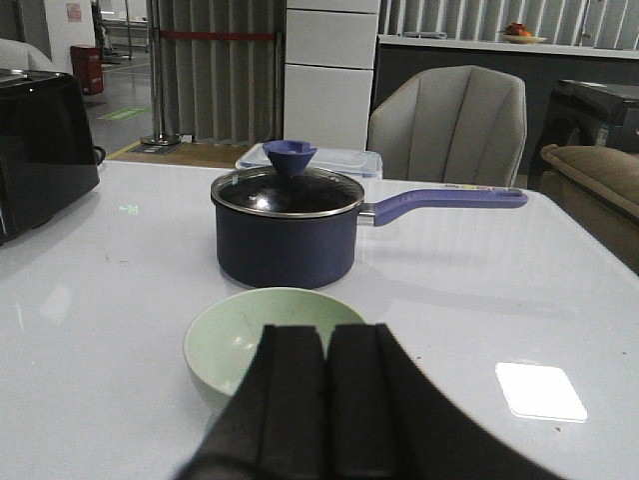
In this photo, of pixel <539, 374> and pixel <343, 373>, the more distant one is pixel <539, 374>.
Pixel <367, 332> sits 11.2 cm from the camera.
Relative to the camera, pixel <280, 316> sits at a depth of 42.1 cm.
